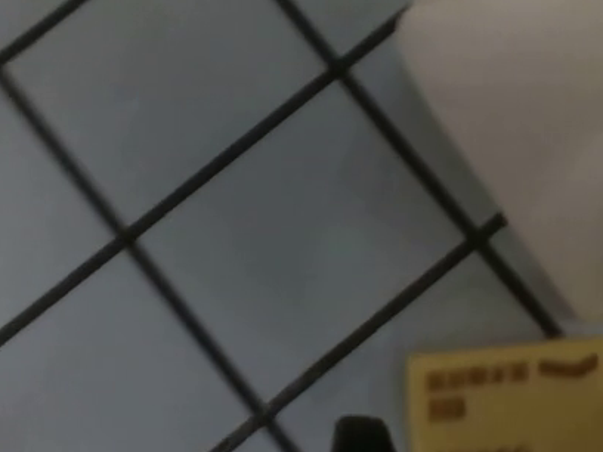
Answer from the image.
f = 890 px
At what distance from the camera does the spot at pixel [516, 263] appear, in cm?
18.2

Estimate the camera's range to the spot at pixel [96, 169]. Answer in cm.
18.9

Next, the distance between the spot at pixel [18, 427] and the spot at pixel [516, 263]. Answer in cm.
10.7

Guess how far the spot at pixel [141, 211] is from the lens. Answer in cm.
18.7

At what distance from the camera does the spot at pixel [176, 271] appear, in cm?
18.5

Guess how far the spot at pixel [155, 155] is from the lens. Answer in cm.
18.9

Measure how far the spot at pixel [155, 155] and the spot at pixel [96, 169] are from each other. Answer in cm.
1.3

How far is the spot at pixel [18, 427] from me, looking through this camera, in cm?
18.1

